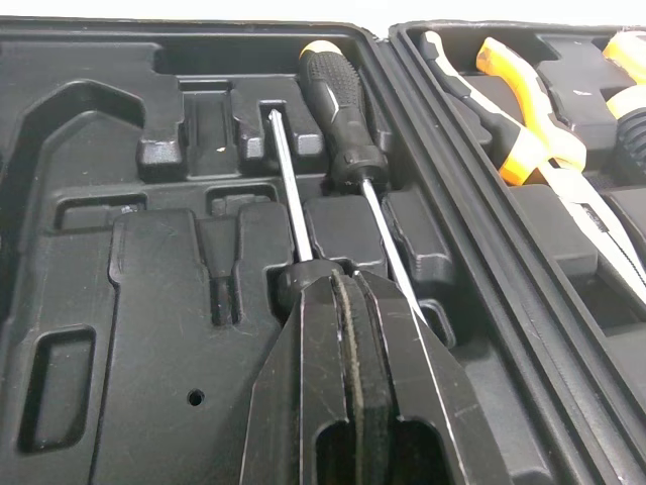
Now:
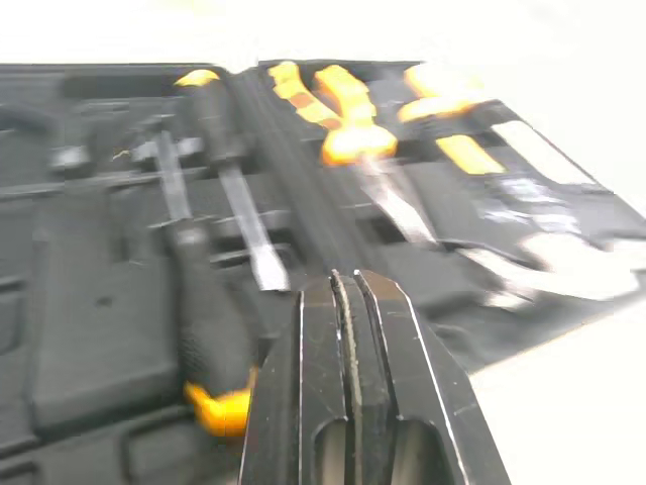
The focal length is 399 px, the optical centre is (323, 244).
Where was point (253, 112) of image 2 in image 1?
[393, 102]
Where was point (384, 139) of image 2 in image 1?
[574, 149]
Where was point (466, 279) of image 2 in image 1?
out of view
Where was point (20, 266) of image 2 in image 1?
[89, 309]
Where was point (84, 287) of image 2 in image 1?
[166, 363]
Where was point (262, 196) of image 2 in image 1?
[408, 229]
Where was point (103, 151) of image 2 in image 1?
[201, 146]
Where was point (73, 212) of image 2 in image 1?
[158, 238]
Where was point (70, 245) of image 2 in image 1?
[151, 290]
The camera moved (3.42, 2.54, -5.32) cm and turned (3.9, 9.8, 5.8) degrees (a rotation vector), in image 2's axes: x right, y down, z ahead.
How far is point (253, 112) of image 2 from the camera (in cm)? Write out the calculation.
In image 1: (393, 102)
Lens distortion: small
Without the rotation = (393, 102) rotated by (-3.9, -9.8, -5.8) degrees = (311, 131)
Parallax in x = 311 − 253 = 58 px
Pixels from centre = 311 − 323 = -12 px
Depth = (focal length × move right − pixels from centre × move ahead) / parallax = (399 × 3.42 − (-12) × (-5.32)) / 58 = (1364.58 − 63.84) / 58 = 1300.74 / 58 = 22.4 cm
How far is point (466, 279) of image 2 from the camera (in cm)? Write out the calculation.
In image 1: out of view, so can't triangulate
Estimated depth ≈ 16.9 cm
